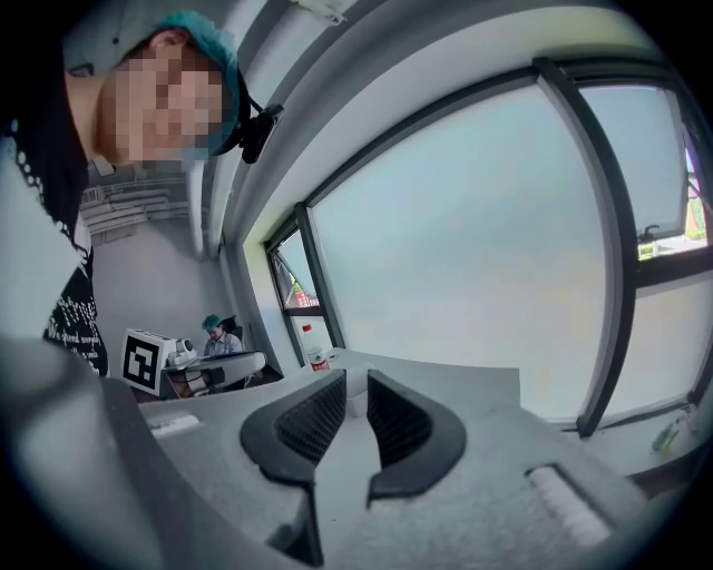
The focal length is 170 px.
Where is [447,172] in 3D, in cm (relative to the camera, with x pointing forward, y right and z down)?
(63.3, 40.3, -51.9)

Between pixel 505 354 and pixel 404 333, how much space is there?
22.04 inches

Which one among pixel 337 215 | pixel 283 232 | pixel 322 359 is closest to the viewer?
pixel 322 359

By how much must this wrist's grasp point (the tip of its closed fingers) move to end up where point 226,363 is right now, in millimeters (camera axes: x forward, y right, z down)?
(62, -158, 44)

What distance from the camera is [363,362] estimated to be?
0.670 m

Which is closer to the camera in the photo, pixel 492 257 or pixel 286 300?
pixel 492 257

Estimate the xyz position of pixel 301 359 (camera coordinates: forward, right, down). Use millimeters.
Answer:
(1935, -711, 910)

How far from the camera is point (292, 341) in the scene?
1908mm

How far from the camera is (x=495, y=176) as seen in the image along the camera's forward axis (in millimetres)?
511

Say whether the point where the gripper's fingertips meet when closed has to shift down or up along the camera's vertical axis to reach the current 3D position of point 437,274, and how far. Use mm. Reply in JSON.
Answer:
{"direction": "up", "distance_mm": 108}

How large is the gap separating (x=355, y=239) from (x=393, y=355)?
0.819 meters

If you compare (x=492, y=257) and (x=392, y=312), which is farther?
(x=392, y=312)

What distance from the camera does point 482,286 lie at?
0.658 m

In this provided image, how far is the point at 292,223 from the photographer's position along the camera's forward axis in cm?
139.2

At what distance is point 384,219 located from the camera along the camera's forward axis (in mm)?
910

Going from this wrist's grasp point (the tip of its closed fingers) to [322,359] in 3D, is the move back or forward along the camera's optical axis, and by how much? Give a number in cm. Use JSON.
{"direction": "forward", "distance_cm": 46.3}

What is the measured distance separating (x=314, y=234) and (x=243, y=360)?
1.225m

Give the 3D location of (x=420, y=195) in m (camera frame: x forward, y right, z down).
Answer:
(0.746, 0.303, -0.445)

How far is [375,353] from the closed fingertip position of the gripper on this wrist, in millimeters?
1190

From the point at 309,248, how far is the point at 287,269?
0.833 metres

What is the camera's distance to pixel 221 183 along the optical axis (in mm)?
839

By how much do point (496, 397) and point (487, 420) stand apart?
7.4cm

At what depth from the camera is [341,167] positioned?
2.991 ft

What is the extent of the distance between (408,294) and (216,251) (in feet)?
8.002

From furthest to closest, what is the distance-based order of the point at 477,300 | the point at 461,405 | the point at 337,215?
the point at 337,215
the point at 477,300
the point at 461,405

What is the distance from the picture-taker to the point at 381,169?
838 millimetres
